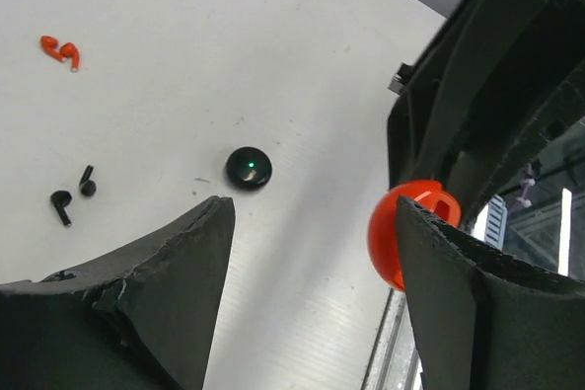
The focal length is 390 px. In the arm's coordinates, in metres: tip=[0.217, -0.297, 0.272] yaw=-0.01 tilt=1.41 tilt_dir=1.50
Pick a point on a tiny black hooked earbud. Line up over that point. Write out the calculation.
Tiny black hooked earbud: pixel (87, 185)
Going straight down, the gripper lands at: (224, 304)
Gap right in the picture ~ -0.139 m
Gap up in the picture ~ 0.093 m
Picture right, in the arm's axes = (cos(yaw), sin(yaw)) = (cos(-0.01), sin(-0.01)) = (1.000, -0.010)
Picture up, in the arm's axes = (-sin(yaw), cos(yaw)) = (0.010, 1.000)
Move = gap right * picture right + gap up * picture up = -0.139 * (1.000, -0.010) + 0.093 * (0.010, 1.000) = (-0.138, 0.094) m
Target = tip + move = (0.217, -0.297) + (-0.138, 0.094) = (0.079, -0.203) m
Length of the move = sqrt((-0.138)**2 + 0.094**2) = 0.167 m
Lined up before the move (within 0.02 m)? 0.167 >= 0.02, so no
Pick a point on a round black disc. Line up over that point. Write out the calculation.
Round black disc: pixel (249, 167)
Going straight down, the gripper lands at: (224, 304)
Gap right in the picture ~ 0.006 m
Gap up in the picture ~ 0.132 m
Picture right, in the arm's axes = (cos(yaw), sin(yaw)) = (cos(-0.01), sin(-0.01)) = (1.000, -0.010)
Picture up, in the arm's axes = (-sin(yaw), cos(yaw)) = (0.010, 1.000)
Move = gap right * picture right + gap up * picture up = 0.006 * (1.000, -0.010) + 0.132 * (0.010, 1.000) = (0.007, 0.132) m
Target = tip + move = (0.217, -0.297) + (0.007, 0.132) = (0.224, -0.165) m
Length of the move = sqrt(0.007**2 + 0.132**2) = 0.132 m
Lined up before the move (within 0.02 m)? 0.132 >= 0.02, so no
